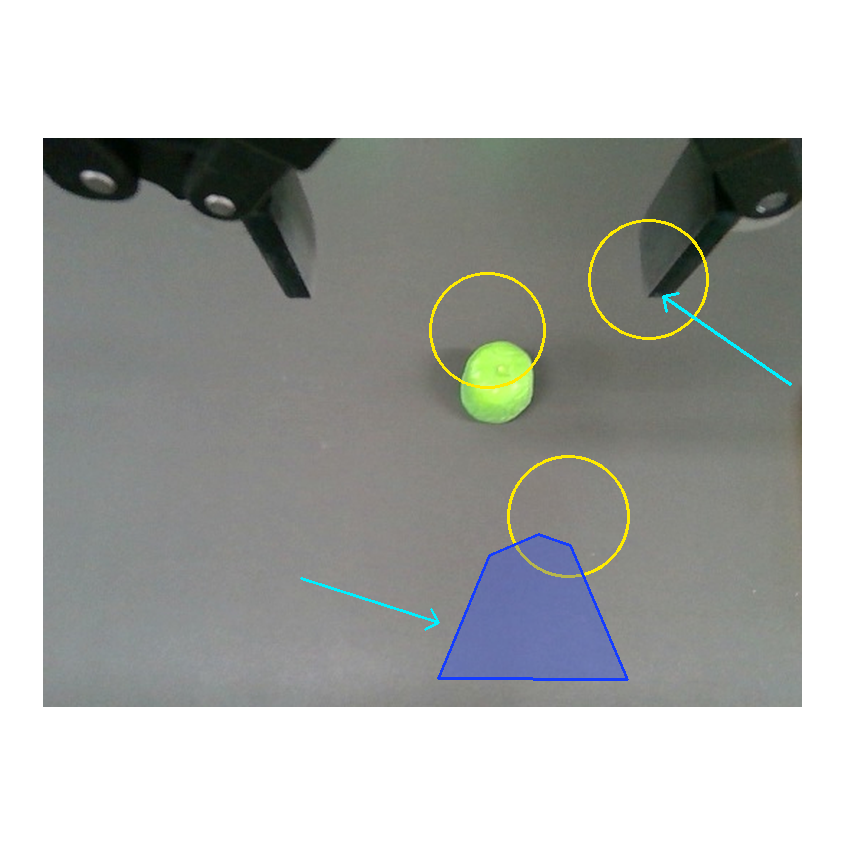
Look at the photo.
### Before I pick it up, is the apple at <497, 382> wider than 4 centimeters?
Yes.

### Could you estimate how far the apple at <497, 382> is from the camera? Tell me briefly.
I'd say 52.7 centimeters.

